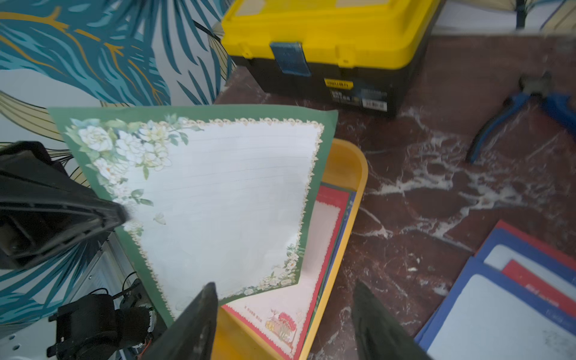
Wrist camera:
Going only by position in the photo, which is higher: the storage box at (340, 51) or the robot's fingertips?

the storage box at (340, 51)

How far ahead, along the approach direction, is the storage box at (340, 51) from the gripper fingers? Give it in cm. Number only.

26

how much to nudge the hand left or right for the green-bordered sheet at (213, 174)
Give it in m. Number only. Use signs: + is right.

-0.05

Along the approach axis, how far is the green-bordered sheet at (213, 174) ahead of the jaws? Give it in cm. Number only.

7

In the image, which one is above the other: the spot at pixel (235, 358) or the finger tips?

the finger tips

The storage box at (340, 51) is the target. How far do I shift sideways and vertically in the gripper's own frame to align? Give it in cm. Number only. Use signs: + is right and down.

(8, -11)

